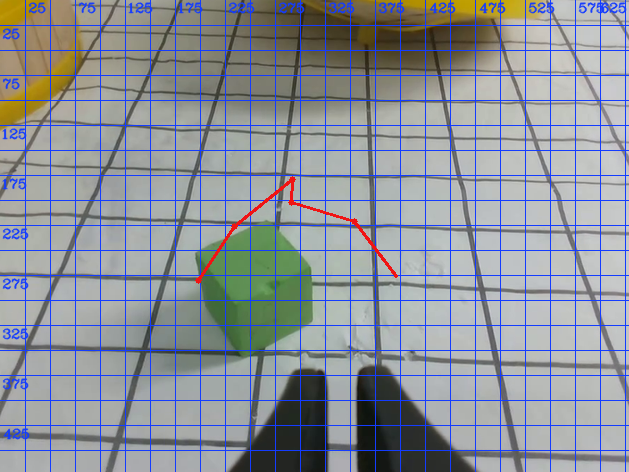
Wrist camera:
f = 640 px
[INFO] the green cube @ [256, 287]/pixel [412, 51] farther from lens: pixel [412, 51]
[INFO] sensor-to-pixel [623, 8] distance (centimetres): 51.8
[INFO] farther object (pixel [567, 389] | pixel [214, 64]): pixel [214, 64]
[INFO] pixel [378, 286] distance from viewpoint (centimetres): 29.2
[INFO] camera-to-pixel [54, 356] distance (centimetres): 26.3
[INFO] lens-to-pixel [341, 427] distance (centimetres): 24.0
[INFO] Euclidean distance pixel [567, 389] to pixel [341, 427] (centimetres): 9.2
